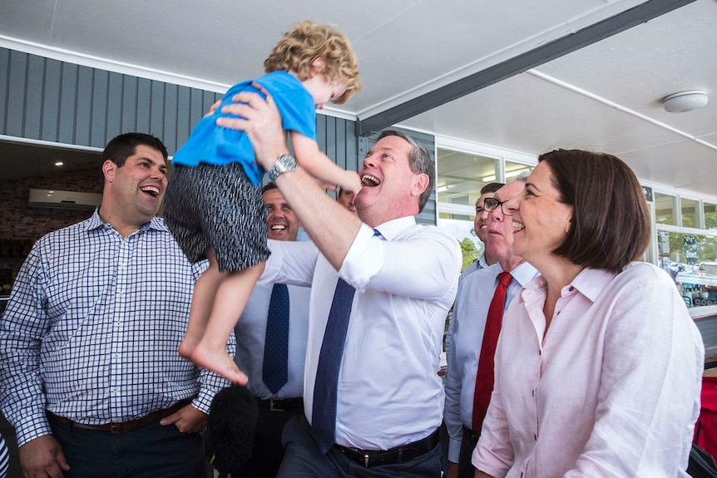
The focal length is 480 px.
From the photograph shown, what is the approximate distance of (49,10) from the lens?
2977 mm

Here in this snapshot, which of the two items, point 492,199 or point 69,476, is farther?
point 492,199

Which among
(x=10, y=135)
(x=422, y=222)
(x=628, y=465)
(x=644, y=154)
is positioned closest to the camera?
(x=628, y=465)

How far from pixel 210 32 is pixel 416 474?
9.85 feet

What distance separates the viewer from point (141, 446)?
190cm

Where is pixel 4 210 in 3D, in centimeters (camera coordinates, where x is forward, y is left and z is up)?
(980, 723, 58)

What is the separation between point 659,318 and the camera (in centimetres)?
101

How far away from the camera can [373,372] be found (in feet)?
4.96

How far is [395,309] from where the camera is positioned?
1.53 metres

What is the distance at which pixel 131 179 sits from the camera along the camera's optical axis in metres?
2.18

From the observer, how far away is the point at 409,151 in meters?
1.85

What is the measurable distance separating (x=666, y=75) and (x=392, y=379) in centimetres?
402

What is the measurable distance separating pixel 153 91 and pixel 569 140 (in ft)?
16.1

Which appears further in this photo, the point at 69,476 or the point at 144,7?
the point at 144,7

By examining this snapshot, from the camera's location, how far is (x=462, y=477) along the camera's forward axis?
206cm

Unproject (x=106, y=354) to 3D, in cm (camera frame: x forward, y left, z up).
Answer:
(192, 101, -46)

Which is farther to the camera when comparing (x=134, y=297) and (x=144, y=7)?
(x=144, y=7)

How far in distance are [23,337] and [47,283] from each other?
0.84ft

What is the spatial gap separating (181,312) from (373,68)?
2.61 metres

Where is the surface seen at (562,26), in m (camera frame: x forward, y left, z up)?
(3.17, -1.35, 1.41)

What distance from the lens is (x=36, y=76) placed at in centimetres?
346

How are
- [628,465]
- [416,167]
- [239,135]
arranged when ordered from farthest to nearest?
[416,167], [239,135], [628,465]

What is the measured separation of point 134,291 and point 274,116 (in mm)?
1241
